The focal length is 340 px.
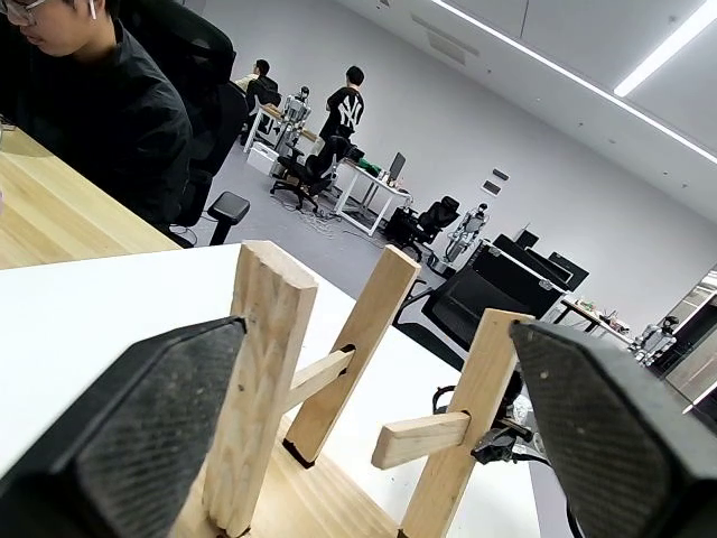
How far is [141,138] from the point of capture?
0.781 meters

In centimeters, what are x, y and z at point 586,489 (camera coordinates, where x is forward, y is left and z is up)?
(6.3, -4.0, -3.6)

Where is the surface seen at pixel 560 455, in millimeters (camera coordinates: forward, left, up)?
(71, -40, -33)

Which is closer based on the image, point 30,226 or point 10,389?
point 10,389

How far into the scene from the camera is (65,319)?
35.3 centimetres

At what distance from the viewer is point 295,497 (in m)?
0.284

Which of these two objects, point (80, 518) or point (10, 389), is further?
point (10, 389)

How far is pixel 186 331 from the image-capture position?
0.241 feet

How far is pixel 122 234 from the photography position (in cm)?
57.0

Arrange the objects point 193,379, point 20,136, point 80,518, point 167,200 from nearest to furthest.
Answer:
point 80,518 < point 193,379 < point 20,136 < point 167,200

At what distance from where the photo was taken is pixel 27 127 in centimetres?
75.8

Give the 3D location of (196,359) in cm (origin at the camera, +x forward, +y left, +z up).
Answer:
(7.3, 3.7, -1.4)

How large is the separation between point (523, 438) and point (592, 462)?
26.9cm

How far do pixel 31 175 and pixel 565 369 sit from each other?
2.714ft

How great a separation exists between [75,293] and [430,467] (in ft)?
1.404

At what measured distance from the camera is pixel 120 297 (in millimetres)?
419

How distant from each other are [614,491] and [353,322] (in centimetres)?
22.5

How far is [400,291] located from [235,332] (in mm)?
173

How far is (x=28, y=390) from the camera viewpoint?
280mm

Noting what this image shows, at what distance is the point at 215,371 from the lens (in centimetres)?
8.1

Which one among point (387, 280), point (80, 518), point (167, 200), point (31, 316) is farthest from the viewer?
point (167, 200)

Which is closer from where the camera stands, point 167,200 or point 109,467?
point 109,467
